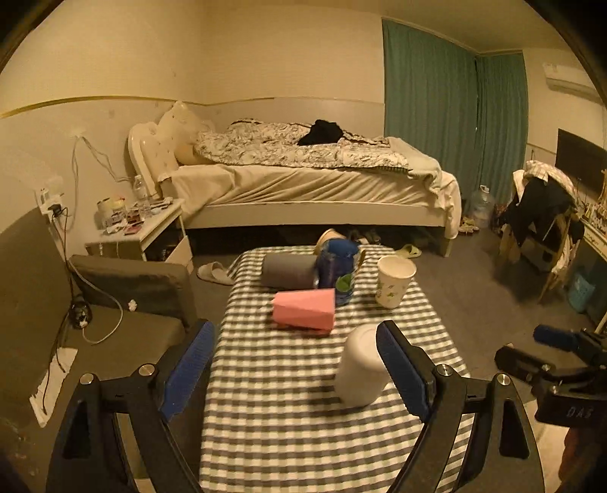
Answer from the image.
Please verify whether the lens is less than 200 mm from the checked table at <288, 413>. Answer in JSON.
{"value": false}
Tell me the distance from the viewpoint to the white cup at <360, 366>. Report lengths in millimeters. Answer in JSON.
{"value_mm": 217}
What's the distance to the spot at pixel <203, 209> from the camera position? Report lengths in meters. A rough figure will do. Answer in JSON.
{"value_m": 1.28}
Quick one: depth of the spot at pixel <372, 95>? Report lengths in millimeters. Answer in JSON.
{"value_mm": 2129}
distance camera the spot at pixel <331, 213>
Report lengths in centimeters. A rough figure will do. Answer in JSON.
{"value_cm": 131}
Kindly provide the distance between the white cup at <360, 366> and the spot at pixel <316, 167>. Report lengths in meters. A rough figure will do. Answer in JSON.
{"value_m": 1.20}
